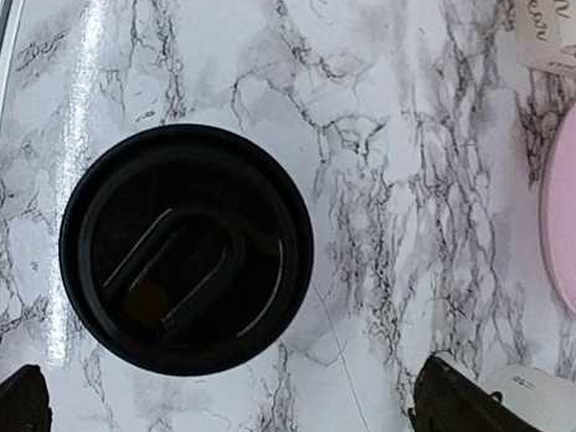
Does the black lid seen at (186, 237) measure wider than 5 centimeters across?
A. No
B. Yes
B. Yes
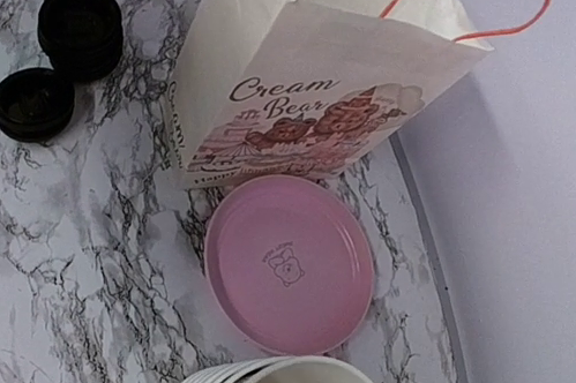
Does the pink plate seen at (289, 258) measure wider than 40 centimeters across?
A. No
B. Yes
A. No
